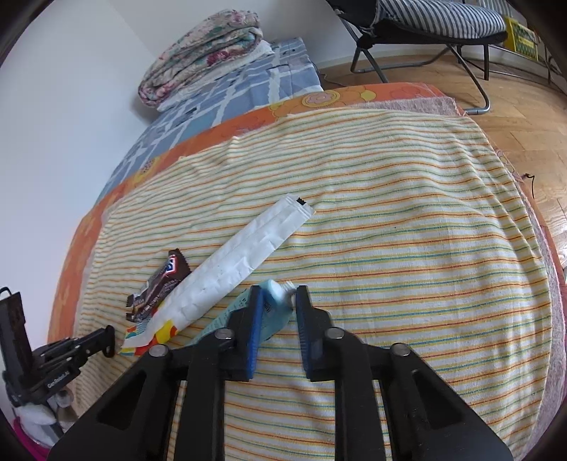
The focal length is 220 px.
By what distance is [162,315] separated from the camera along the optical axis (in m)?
0.15

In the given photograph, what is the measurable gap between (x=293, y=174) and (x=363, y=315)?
0.13 meters

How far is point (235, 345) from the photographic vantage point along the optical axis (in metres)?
0.07

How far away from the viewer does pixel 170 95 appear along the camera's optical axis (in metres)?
0.89

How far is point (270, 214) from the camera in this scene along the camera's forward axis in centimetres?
16.2

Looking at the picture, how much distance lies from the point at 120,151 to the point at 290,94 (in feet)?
3.33

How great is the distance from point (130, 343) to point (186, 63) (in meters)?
1.18

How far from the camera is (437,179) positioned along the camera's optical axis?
0.14 meters

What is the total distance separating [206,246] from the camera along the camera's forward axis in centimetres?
18.8

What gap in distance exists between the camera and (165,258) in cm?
20.4

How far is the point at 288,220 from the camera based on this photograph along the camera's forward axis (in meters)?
0.15

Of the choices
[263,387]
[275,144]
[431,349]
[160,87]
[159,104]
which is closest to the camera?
[431,349]

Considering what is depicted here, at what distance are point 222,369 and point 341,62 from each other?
169.2 centimetres

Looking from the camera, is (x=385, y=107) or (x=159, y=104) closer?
(x=385, y=107)

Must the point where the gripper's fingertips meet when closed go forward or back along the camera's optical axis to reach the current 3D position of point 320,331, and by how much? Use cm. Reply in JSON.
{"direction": "back", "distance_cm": 4.8}

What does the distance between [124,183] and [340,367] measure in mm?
619

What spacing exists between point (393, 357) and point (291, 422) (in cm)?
8.2

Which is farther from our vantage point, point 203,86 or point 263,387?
point 203,86

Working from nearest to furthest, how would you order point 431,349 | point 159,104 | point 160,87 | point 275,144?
point 431,349 → point 275,144 → point 160,87 → point 159,104

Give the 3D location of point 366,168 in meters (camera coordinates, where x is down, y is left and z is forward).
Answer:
(-0.056, -0.073, 0.165)

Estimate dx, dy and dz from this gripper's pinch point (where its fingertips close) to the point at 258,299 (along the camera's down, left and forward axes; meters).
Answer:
(-0.004, 0.012, -0.022)

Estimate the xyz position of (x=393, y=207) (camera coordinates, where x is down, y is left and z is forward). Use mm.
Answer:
(-20, -81, 140)

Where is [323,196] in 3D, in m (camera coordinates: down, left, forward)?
(-0.031, -0.035, 0.167)

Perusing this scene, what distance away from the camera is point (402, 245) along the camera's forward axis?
12.5 cm

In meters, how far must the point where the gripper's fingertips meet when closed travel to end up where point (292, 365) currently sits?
0.04

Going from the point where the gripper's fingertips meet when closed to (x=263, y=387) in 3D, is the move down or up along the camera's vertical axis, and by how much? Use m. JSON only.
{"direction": "down", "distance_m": 0.058}

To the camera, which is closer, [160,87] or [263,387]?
[263,387]
